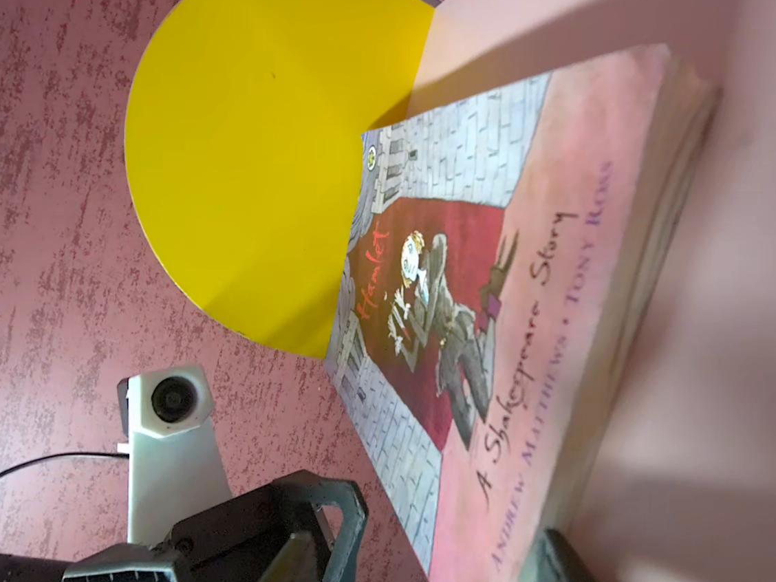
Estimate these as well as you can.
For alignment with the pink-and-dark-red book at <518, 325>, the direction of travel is right.
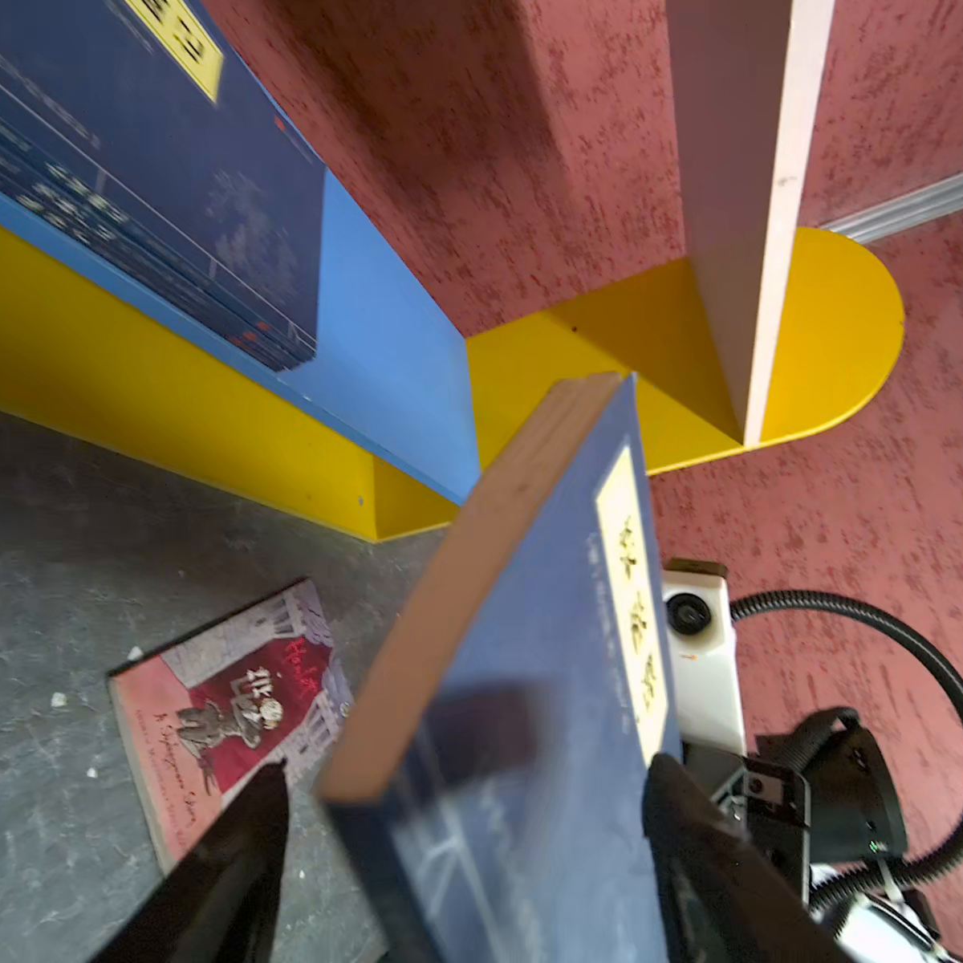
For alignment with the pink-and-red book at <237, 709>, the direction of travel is left.
